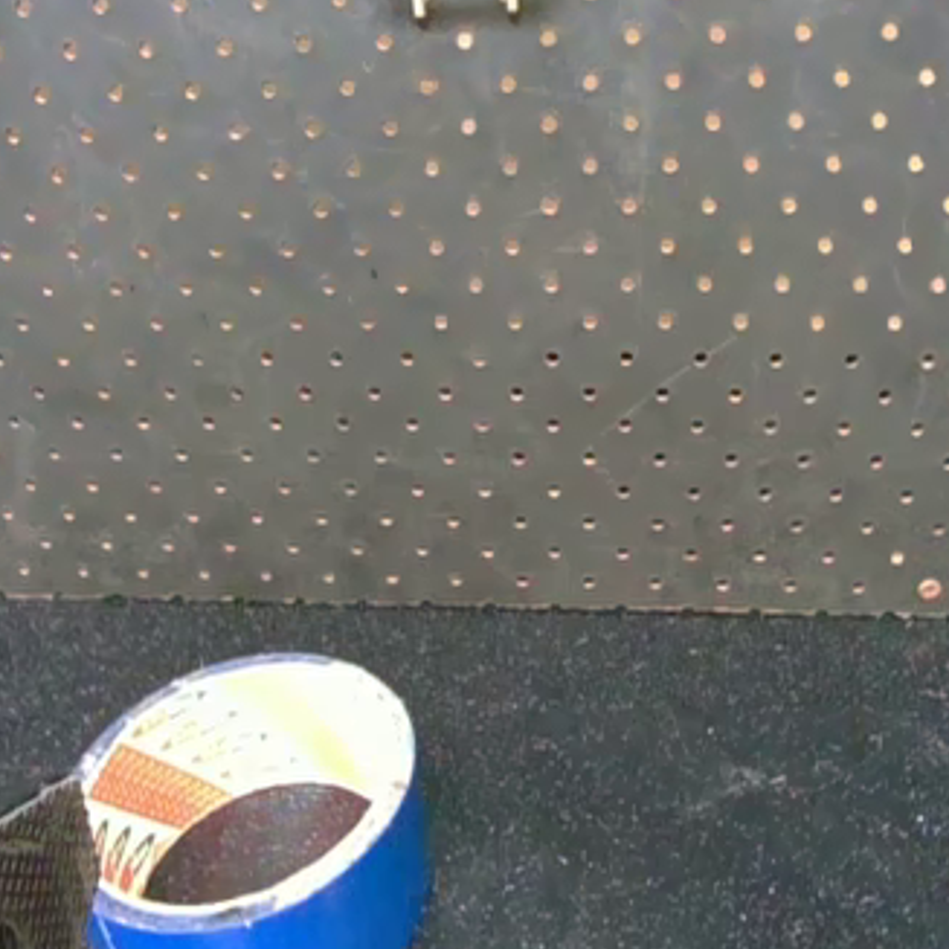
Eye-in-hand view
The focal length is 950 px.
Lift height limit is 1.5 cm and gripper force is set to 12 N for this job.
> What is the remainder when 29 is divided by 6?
The remainder is 5, because 6 times 4 is 24 and 29 minus 24 is 5.
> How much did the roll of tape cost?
Can't tell from the photo.
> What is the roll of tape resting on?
The roll of tape is resting on the dark speckled surface.
> Forward gap along the tool axis between gripper tips and the tape roll @ (253, 819)?
5 in.
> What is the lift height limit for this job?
1.5 cm
> What left-right shift would put the TCP in line with the tape roll @ (253, 819)?
Left by 3 in.
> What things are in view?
A tape roll, a perforated board, a dark speckled surface, dark mesh material and two metal prongs.
